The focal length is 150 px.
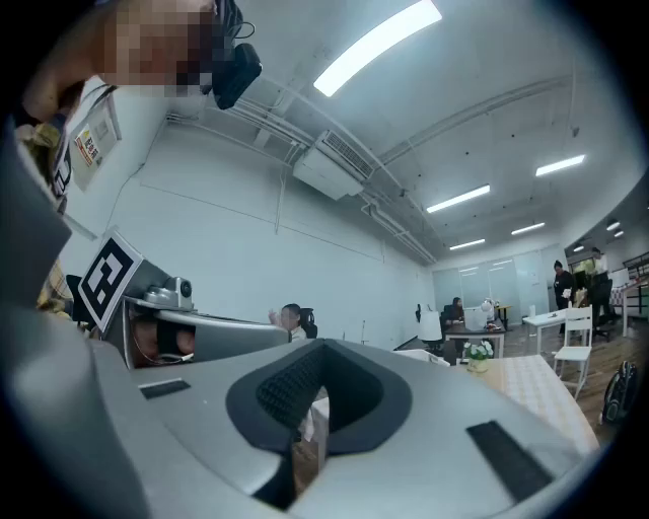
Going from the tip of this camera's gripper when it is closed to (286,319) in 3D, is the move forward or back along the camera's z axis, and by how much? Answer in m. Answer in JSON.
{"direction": "forward", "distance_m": 1.160}

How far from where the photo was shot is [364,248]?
288.0cm

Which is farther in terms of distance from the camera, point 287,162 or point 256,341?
point 287,162

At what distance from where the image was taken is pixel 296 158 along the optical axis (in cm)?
196.6

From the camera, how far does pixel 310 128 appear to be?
1.730m

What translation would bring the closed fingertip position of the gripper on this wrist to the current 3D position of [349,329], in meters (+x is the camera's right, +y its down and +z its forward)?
(0.413, 1.056, 2.105)

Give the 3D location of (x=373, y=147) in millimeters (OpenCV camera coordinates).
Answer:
(762, -1667, 1942)

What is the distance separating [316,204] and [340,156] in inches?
32.16

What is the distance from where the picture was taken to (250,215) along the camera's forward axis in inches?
63.72

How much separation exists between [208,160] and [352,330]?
119.93 inches

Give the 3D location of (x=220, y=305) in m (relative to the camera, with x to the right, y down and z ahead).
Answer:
(-0.971, 0.451, 1.258)

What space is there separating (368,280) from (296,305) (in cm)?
178.0

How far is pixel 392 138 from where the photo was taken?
1745 millimetres

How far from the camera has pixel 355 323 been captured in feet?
7.588

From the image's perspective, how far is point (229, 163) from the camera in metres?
1.522

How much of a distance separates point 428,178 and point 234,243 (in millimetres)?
3573

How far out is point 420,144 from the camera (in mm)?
1632

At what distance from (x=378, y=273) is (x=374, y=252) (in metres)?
0.428

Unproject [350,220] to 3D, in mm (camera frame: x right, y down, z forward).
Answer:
(510, -704, 2778)

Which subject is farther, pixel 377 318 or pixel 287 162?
pixel 377 318

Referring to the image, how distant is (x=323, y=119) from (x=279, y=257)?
190.3 centimetres

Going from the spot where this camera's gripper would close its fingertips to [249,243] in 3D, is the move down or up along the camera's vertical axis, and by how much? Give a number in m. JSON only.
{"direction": "up", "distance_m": 0.209}

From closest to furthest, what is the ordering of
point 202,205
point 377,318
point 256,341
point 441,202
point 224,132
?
point 256,341, point 202,205, point 224,132, point 441,202, point 377,318

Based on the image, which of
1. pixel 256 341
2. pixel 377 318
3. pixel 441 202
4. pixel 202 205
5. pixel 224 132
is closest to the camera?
pixel 256 341

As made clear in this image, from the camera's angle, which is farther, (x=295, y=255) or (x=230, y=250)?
(x=295, y=255)

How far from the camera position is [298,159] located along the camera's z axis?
1853 mm

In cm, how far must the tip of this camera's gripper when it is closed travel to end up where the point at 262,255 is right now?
165.7
